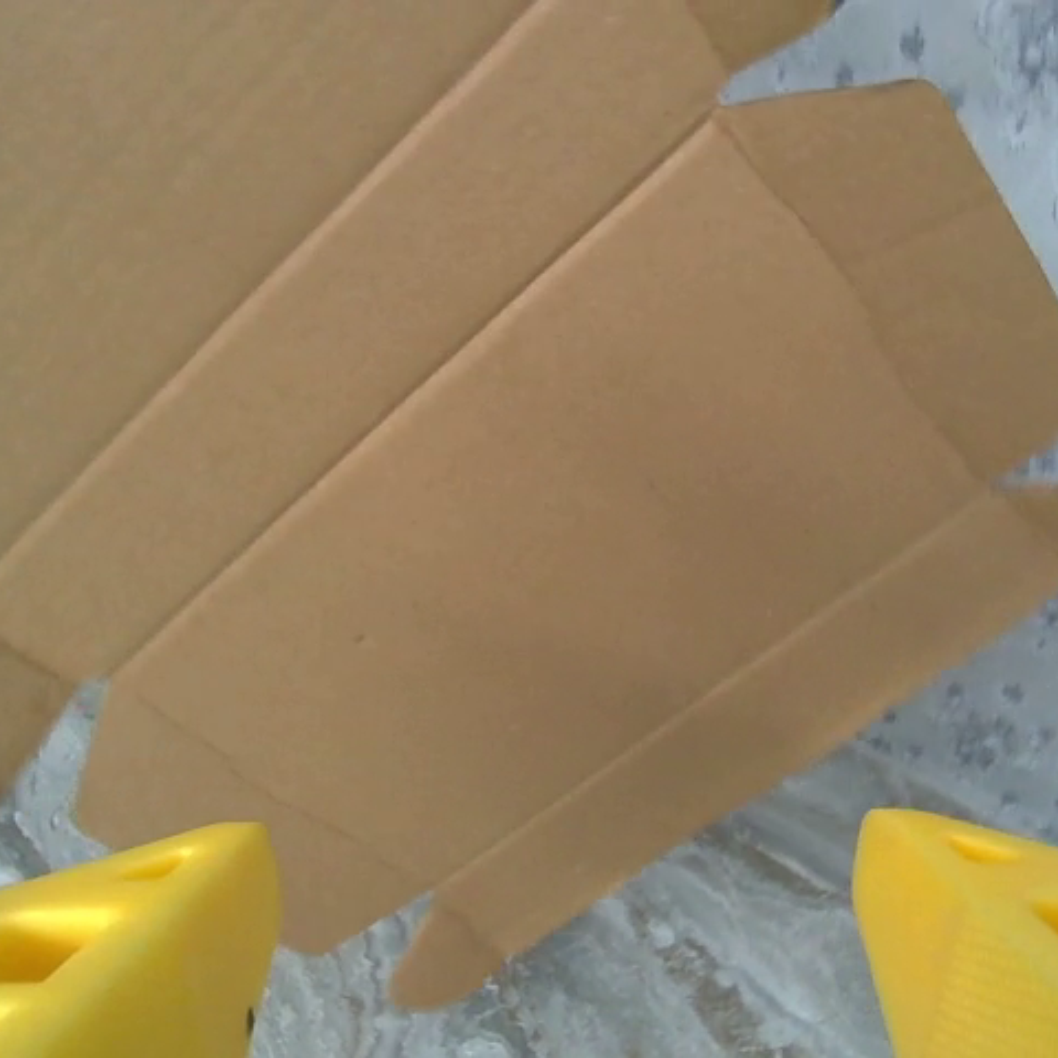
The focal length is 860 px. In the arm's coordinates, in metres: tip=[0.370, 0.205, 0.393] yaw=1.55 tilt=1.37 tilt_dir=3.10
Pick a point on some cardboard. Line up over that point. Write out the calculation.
Cardboard: at (569, 494)
Spot straight below the gripper: below the picture
Gap right in the picture ≈ 0.009 m
Gap up in the picture ≈ 0.164 m
Picture right, in the arm's axes = (cos(yaw), sin(yaw)) = (cos(1.55), sin(1.55)) = (0.021, 1.000)
Picture up, in the arm's axes = (-sin(yaw), cos(yaw)) = (-1.000, 0.021)
Move = gap right * picture right + gap up * picture up = 0.009 * (0.021, 1.000) + 0.164 * (-1.000, 0.021) = (-0.164, 0.012) m
New position = tip + move = (0.370, 0.205) + (-0.164, 0.012) = (0.206, 0.217) m
Length of the move = sqrt((-0.164)^2 + 0.012^2) = 0.164 m
Lined up before the move (within 0.02 m)? 0.164 >= 0.02, so no
